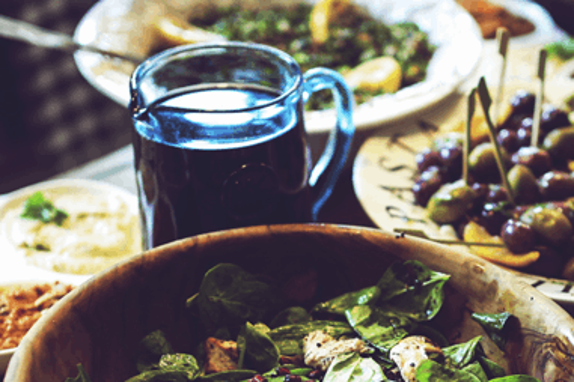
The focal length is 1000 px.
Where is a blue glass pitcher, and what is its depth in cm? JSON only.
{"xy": [229, 140], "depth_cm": 51.7}
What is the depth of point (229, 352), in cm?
49.7
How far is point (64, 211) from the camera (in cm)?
65.4
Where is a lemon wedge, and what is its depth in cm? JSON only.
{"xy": [183, 32], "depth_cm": 86.9}
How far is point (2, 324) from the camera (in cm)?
53.6
